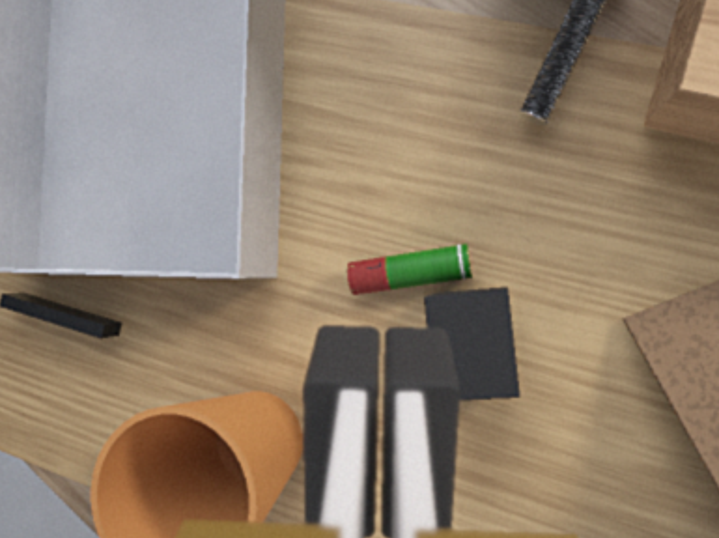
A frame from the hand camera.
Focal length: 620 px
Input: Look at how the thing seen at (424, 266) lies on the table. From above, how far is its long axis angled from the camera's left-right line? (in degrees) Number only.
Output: 9
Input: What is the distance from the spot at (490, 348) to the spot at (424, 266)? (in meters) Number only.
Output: 0.06
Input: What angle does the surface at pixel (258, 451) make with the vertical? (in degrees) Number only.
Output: 7
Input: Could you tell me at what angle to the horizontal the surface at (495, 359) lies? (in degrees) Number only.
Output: 0
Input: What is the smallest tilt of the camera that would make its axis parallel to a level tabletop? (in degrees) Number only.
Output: 77
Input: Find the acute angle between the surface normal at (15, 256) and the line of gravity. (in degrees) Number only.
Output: 90
